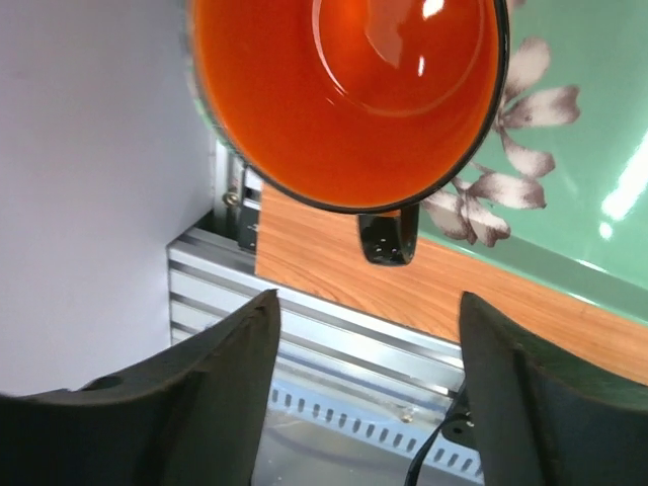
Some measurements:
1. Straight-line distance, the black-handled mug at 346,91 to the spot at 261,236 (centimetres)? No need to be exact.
Around 12 cm.
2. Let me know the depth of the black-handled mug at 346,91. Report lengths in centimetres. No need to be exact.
It's roughly 17 cm from the lens.
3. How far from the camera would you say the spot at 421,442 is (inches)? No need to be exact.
It's roughly 13 in from the lens.
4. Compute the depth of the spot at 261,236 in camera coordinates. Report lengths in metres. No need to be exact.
I'd estimate 0.27 m.
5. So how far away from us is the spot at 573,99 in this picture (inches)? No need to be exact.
The depth is 7 in.
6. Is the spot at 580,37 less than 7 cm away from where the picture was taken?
no
